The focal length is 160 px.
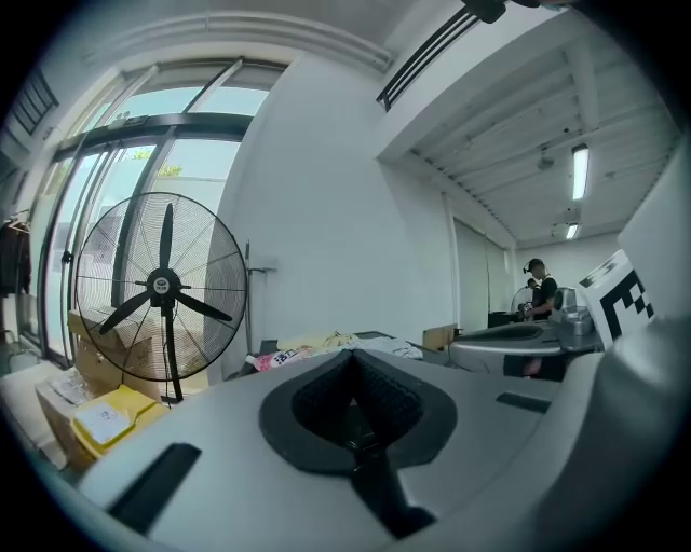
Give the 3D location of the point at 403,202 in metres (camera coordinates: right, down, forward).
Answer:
(0.535, -0.698, 1.447)

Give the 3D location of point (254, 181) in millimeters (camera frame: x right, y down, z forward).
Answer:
(-594, -594, 874)

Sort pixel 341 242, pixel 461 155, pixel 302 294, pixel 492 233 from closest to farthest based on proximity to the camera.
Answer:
pixel 302 294 < pixel 341 242 < pixel 461 155 < pixel 492 233

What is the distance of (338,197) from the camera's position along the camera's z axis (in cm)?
113.2

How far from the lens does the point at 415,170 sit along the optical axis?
1.562 meters

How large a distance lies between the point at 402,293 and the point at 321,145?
1404 millimetres

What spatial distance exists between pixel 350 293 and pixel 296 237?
0.513m

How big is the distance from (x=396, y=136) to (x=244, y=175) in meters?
1.270

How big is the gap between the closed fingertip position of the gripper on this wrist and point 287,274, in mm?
903

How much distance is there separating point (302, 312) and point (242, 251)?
0.499 m

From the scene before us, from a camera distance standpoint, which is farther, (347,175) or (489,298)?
(489,298)

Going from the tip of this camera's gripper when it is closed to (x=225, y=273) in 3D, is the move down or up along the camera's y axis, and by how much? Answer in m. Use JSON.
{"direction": "up", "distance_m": 0.059}

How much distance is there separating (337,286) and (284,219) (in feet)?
1.793

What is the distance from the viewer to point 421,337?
1400mm

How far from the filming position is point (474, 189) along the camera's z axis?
76.94 inches

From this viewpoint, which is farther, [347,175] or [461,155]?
[461,155]

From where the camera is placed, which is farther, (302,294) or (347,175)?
(347,175)

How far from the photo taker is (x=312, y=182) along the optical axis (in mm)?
1050

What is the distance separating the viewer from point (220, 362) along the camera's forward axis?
682mm

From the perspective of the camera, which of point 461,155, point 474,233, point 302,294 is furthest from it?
point 474,233

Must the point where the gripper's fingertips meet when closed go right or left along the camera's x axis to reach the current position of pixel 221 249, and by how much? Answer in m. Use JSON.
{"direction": "left", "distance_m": 0.604}

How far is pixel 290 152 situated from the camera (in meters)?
0.992

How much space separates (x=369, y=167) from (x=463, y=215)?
1.946 m

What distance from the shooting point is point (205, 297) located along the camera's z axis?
0.597 m

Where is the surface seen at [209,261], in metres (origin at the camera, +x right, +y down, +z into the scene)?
(-0.639, -0.061, 0.625)

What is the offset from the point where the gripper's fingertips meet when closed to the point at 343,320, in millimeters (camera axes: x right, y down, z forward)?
(-33, 258, 958)

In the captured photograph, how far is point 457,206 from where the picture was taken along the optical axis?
6.781 feet
